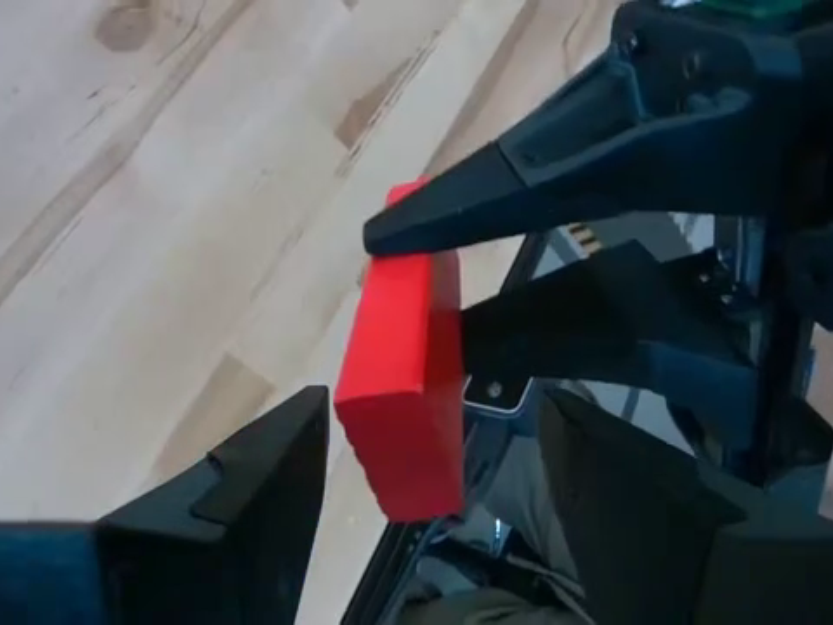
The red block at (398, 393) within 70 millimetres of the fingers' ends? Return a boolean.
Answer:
true
